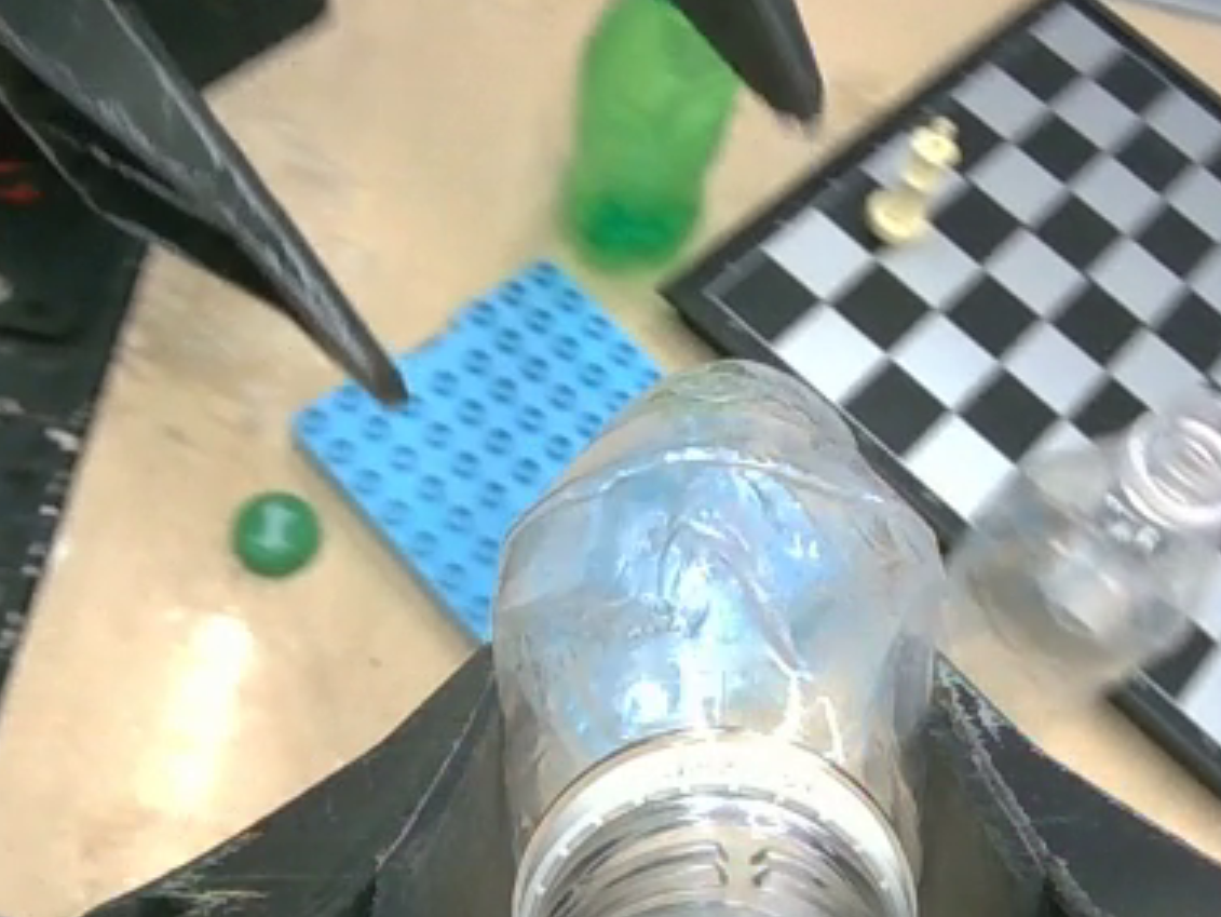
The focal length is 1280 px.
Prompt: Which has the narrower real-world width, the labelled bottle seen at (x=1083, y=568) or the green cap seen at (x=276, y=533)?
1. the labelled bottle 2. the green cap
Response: 2

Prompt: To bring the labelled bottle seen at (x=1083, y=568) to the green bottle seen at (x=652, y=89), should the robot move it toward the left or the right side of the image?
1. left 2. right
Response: 1

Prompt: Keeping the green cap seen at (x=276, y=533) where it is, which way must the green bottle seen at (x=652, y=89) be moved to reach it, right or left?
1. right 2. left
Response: 2

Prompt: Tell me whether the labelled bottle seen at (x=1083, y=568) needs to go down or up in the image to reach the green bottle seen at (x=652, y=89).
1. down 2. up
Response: 2

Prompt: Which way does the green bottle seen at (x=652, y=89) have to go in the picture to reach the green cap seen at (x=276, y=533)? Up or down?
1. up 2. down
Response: 2

